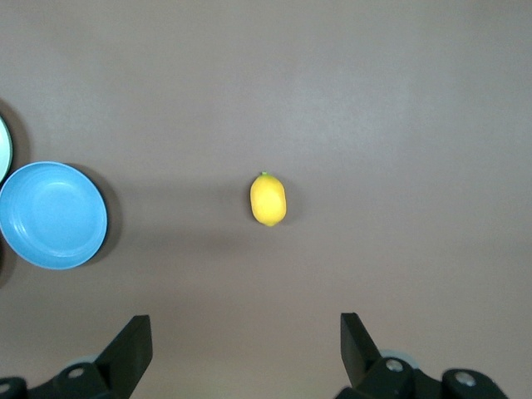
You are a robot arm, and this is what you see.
[request] Estimate the sideways and vertical offset of the lemon located at (267, 194) from the gripper's line of sight. Use centimetres.
[reply] 1.3 cm to the right and 2.7 cm up
[request] How far is the lemon located at (267, 194) in front of your fingers, counting only the gripper's forward direction? Use centimetres.
[reply] around 36.4 cm
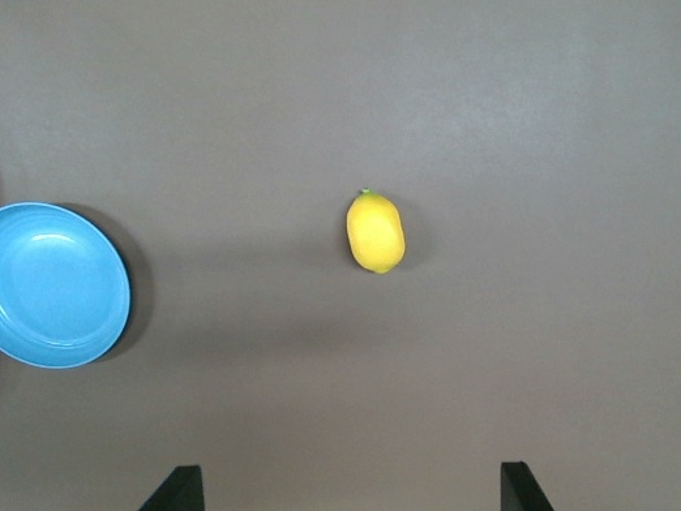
[request] Estimate the sideways and vertical offset of the yellow lemon located at (373, 219) from the gripper's line of sight. Use centimetres.
[reply] 0.1 cm to the right and 8.6 cm up
[request] How far is the yellow lemon located at (373, 219) in front of your fingers, counting only the gripper's forward direction? Use centimetres.
[reply] around 37.1 cm
